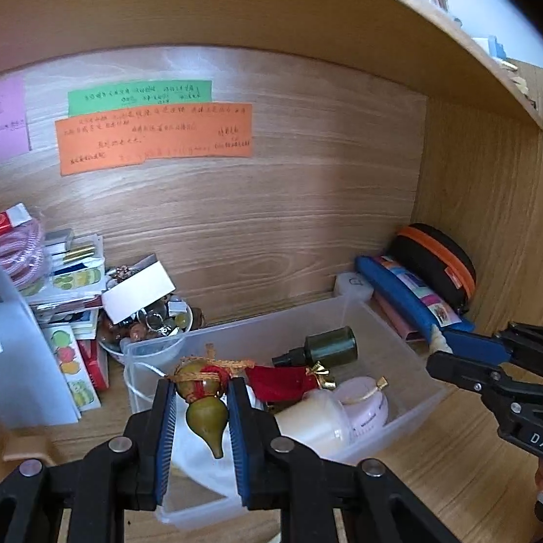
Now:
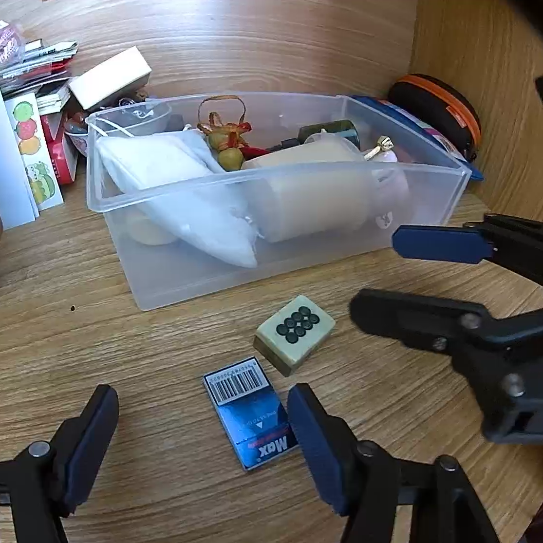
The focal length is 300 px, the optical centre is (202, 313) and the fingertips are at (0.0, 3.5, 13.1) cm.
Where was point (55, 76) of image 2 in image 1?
[87, 308]
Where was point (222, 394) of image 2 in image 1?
out of view
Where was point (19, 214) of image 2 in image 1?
[64, 418]
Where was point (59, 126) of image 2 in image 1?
[92, 344]
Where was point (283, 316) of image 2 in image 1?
out of view
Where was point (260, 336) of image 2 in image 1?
out of view
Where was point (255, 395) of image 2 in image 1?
out of view
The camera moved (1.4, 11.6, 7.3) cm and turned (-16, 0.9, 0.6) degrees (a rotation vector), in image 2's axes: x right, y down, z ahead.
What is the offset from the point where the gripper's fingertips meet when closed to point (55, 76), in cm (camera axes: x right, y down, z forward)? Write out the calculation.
Match in image 1: (87, 308)
Lens distortion: too large to triangulate
Estimated depth ≈ 16.2 cm
Right of the camera ≈ -11.9 cm
Down from the camera ≈ -19.2 cm
Offset = (right, down, depth) - fingertips = (-11.9, -19.2, 16.2) - (0.0, 3.5, 13.1) = (-11.9, -22.7, 3.1) cm
Between the fingers? no
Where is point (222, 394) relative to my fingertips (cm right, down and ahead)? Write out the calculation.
Match in image 1: out of view, so can't triangulate
Estimated depth ≈ 12.5 cm
Right of the camera = (x - centre x) × depth / focal length = (222 - 202) × 12.5 / 300 = 0.8 cm
Down from the camera = (y - centre y) × depth / focal length = (394 - 313) × 12.5 / 300 = 3.4 cm
Offset = (right, down, depth) - fingertips = (0.8, 3.4, 12.5) - (0.0, 3.5, 13.1) = (0.8, -0.1, -0.6) cm
Between the fingers? yes
